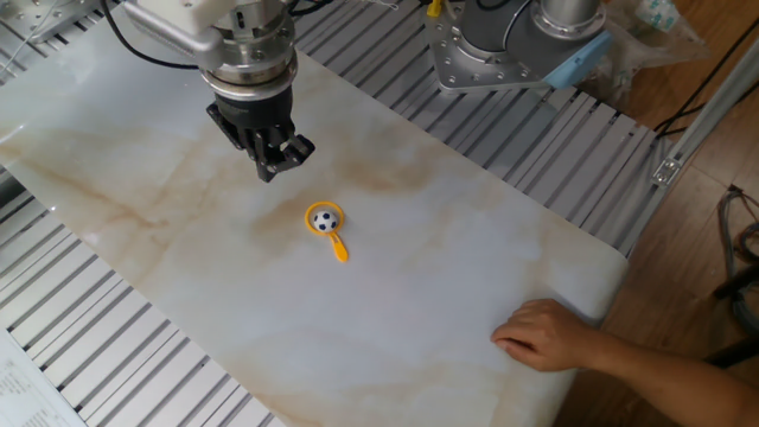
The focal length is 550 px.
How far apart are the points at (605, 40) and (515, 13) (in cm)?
14.8
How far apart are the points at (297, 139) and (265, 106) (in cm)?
6.3
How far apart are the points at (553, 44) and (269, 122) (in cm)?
52.0
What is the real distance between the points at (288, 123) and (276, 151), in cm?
6.4
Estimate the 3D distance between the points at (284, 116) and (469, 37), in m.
0.568
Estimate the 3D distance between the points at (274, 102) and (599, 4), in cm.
53.0
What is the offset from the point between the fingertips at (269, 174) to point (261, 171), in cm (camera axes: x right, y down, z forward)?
-0.6, -0.3, -2.0
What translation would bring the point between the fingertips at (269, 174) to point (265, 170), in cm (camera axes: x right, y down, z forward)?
0.1, -0.3, -2.9
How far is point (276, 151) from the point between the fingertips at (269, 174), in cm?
5.3
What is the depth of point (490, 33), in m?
0.943
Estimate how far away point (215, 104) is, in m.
0.587
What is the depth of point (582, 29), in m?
0.817
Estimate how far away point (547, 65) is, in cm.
88.2
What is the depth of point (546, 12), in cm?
82.2
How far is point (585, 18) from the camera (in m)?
0.798
